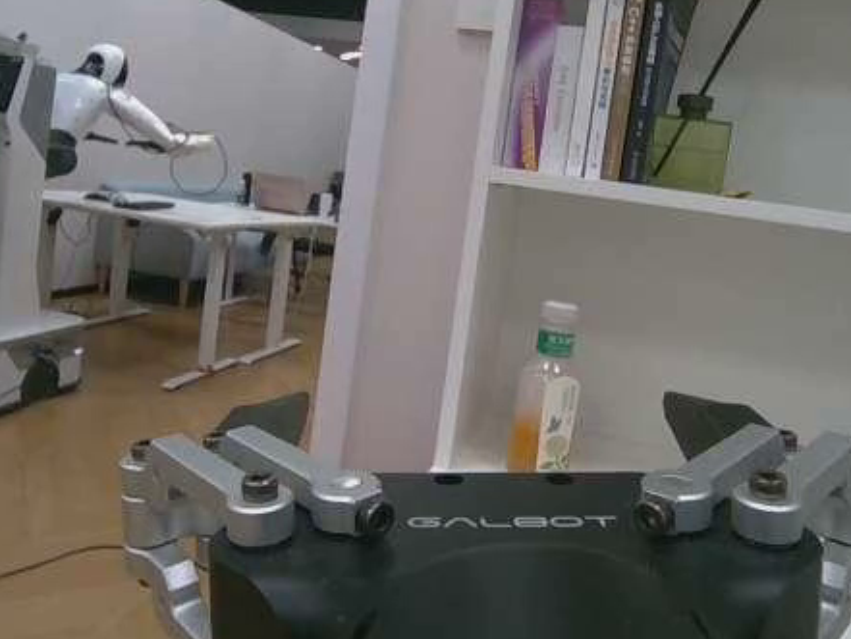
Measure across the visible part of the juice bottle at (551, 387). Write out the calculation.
Actual span ≈ 6.3 cm
Opposite edges: (520, 383), (577, 392)
Span in the image = √((577 − 520)² + (392 − 383)²) = 58 px
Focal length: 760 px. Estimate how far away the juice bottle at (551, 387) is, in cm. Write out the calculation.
Distance from the camera = focal length × actual span / span in the image = 760 × 6.3 / 58 = 82.6 cm
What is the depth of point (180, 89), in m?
5.194
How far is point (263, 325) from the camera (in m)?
4.535
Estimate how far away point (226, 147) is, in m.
5.649
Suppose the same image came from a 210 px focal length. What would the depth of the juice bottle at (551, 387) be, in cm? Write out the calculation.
Distance from the camera = focal length × actual span / span in the image = 210 × 6.3 / 58 = 22.8 cm
